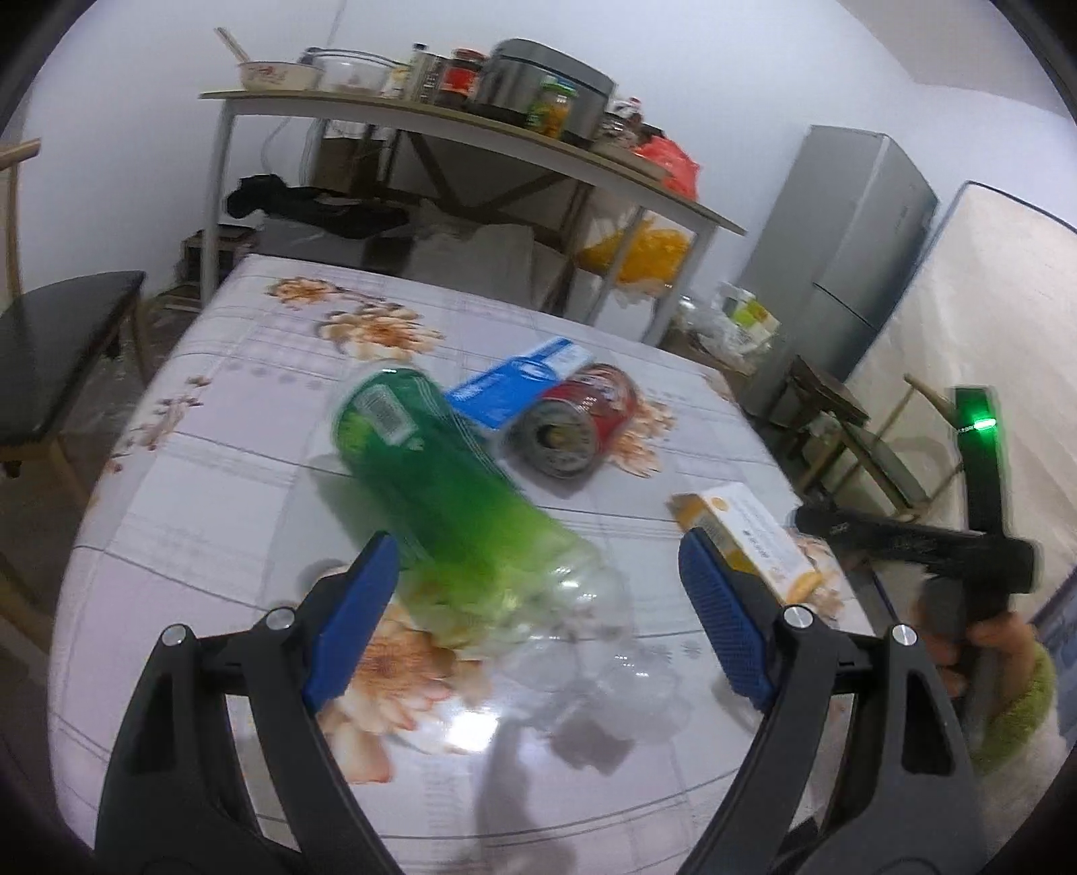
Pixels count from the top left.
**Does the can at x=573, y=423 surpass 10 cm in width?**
No.

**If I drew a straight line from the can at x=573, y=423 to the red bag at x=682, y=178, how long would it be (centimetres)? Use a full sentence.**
Measured point to point, the can at x=573, y=423 and the red bag at x=682, y=178 are 89 cm apart.

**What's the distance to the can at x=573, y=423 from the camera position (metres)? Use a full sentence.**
Looking through the camera, the can at x=573, y=423 is about 0.27 m away.

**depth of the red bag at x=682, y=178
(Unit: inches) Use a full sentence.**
The estimated depth of the red bag at x=682, y=178 from the camera is 33 in.

